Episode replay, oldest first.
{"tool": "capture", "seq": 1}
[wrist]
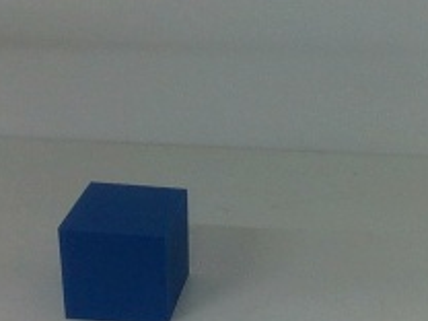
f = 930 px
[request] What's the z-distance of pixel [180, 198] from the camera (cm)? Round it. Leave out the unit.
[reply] 48
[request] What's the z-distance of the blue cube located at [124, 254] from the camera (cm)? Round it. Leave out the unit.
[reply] 44
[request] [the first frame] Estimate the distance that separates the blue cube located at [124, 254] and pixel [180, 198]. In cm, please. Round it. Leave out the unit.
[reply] 5
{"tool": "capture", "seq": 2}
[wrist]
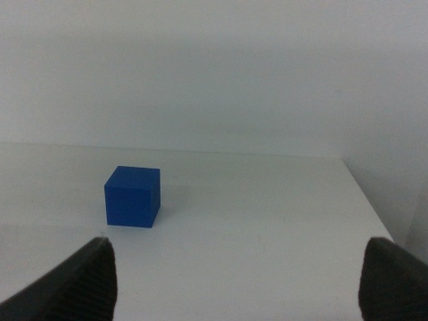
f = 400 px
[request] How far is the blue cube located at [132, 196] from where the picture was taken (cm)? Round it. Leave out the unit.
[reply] 43
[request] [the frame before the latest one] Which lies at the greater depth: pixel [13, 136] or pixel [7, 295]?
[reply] pixel [13, 136]
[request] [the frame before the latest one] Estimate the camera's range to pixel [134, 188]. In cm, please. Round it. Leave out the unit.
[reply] 48
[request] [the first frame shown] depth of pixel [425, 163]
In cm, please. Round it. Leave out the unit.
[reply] 64
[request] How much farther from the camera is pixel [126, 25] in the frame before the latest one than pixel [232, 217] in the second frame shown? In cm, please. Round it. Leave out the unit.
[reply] 14
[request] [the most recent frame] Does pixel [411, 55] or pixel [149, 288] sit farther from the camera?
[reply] pixel [411, 55]
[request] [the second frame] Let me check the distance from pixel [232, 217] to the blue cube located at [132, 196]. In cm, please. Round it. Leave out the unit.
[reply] 12
